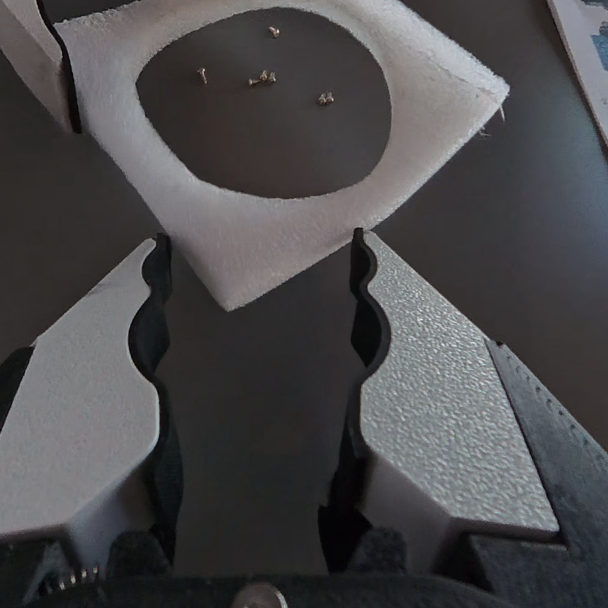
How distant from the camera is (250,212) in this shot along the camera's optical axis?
0.483ft

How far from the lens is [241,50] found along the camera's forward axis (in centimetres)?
19.2

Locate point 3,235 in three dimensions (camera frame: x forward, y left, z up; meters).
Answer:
(0.145, 0.096, 0.022)

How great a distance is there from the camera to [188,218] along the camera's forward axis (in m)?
0.145

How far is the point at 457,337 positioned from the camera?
9.7 centimetres

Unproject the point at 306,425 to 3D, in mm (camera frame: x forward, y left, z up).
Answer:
(153, 1, -37)

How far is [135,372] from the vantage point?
0.084m

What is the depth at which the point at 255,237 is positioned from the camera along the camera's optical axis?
5.73 inches

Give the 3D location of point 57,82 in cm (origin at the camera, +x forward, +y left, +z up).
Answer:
(13.8, 7.6, 6.8)

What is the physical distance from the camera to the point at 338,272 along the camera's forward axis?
17.2 cm

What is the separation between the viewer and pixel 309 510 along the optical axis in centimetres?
14.5

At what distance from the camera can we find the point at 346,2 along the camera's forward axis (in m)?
0.171
